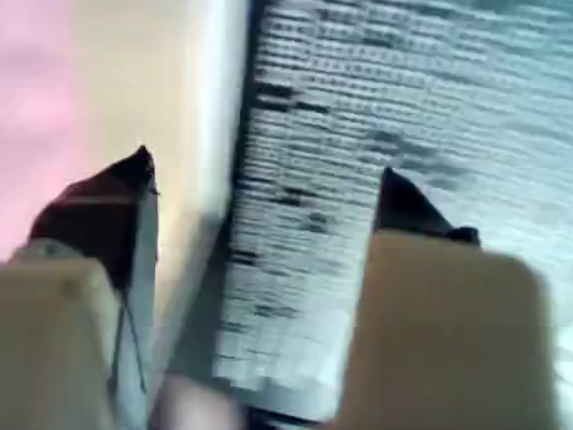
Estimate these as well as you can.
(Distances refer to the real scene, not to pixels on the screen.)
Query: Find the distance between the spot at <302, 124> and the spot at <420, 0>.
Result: 0.214 m.
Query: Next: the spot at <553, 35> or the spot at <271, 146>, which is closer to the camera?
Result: The spot at <553, 35>.
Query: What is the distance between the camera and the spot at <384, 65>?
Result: 0.687 m.
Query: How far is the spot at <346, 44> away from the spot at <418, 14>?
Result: 0.079 m.
